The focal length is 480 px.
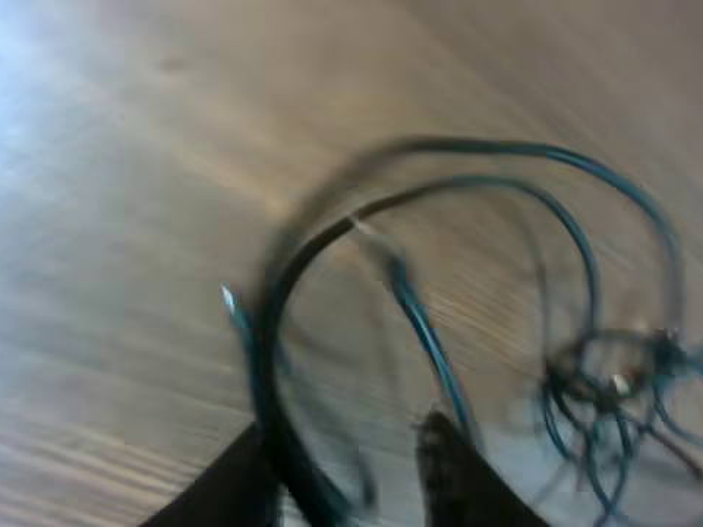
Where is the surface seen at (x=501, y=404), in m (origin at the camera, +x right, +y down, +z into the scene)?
(0.100, 0.094, 0.313)

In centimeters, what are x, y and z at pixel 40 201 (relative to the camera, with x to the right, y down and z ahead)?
(-12.8, -2.6, 19.6)

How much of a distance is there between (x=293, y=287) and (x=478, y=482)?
186 mm

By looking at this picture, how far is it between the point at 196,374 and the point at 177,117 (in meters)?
0.120

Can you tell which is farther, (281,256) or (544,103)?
(544,103)

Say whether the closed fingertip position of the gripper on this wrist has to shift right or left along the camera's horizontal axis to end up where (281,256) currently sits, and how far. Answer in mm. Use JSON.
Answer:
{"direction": "left", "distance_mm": 36}

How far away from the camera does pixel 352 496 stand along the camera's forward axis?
0.894 feet

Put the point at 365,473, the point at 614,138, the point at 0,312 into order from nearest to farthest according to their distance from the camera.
the point at 0,312, the point at 365,473, the point at 614,138

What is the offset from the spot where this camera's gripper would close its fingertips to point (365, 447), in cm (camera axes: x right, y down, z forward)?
(0.7, 7.2, 17.8)

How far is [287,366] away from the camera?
0.248 metres

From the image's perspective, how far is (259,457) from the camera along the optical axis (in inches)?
2.87

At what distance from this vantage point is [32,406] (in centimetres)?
20.3

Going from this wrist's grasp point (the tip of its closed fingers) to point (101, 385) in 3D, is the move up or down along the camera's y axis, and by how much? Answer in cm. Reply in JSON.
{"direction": "down", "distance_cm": 2.1}

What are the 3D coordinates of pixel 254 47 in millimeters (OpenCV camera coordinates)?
(-46, -102, 225)

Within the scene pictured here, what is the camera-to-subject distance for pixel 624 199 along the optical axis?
0.342 metres

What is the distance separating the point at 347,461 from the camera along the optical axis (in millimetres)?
269

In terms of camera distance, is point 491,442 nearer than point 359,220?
No

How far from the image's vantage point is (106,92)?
0.661ft

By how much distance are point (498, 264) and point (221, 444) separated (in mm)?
192

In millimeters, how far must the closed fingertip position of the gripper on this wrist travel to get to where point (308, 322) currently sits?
157

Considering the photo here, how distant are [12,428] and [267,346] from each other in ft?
0.367

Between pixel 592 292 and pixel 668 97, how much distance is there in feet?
0.526

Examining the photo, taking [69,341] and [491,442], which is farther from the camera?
[491,442]

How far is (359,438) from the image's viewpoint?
0.270 meters

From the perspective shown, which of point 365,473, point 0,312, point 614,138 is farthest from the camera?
point 614,138

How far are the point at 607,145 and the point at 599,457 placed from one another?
0.236 m

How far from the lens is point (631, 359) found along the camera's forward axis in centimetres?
36.5
